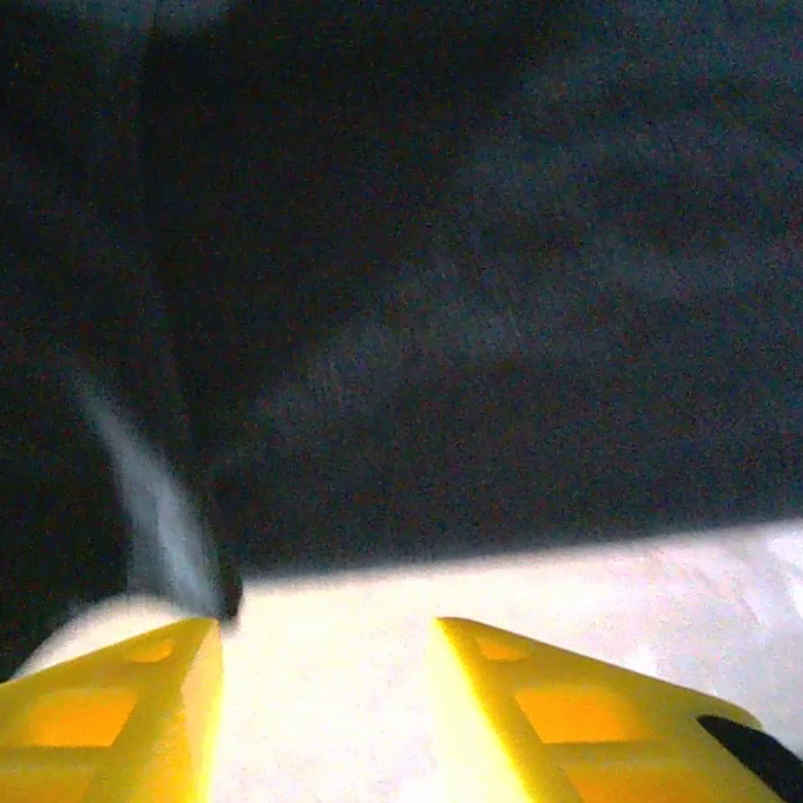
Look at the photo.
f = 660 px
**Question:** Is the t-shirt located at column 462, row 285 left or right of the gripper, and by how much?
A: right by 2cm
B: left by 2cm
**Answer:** A

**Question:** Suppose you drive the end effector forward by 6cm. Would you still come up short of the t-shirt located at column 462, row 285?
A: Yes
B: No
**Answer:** B

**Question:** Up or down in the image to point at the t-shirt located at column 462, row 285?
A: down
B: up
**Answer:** B

